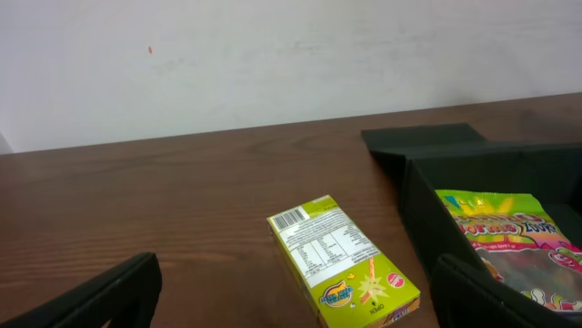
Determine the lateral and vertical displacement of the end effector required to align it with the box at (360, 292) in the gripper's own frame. 55 mm right; 128 mm down
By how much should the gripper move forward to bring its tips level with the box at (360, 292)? 100 mm
